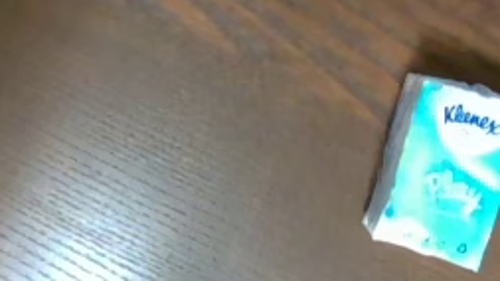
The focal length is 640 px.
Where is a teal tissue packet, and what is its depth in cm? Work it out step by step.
Pixel: (459, 125)
Edges: (420, 252), (472, 85)
Span in the image = sqrt((472 - 420)**2 + (252 - 85)**2) = 175 px
Actual span ~ 7.5 cm
Distance from the camera = focal length * actual span / span in the image = 640 * 7.5 / 175 = 27.4 cm
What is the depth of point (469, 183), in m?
0.275
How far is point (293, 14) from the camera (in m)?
0.302
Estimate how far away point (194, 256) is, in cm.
31.5
